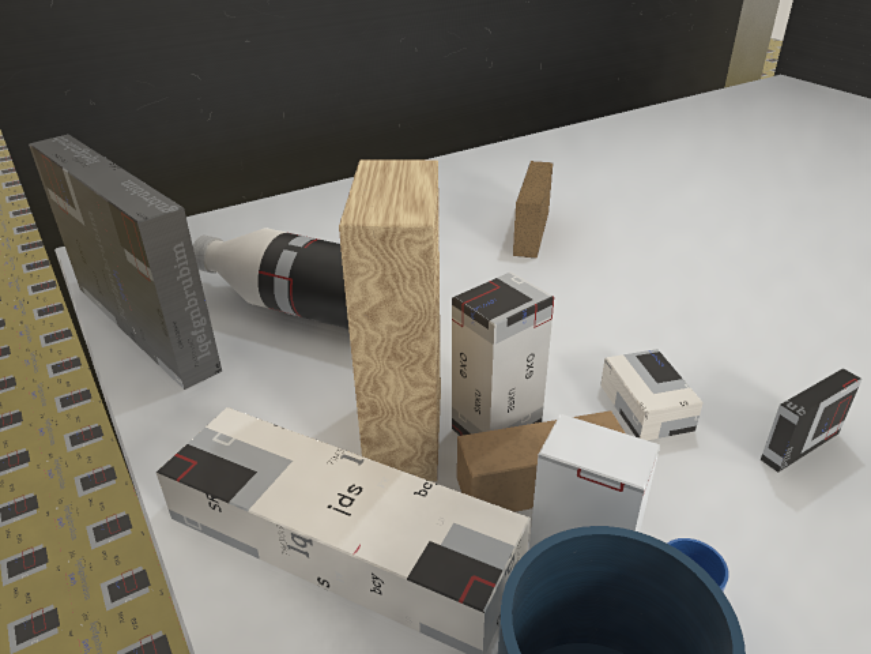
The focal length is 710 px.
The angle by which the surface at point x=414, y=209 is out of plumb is 90°.
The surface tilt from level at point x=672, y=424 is 90°.
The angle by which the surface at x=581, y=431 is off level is 0°.
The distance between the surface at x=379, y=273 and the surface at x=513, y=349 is 0.10 m.
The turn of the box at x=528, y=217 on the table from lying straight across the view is 76°.
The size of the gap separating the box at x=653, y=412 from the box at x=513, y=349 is 0.06 m.
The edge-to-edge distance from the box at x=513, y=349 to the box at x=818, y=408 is 0.13 m.
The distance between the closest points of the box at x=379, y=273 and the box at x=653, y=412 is 0.11 m.
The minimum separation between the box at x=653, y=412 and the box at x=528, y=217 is 0.18 m.
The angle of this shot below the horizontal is 35°.
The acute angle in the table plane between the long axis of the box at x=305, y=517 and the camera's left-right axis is 26°.
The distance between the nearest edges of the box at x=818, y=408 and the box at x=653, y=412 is 0.04 m.
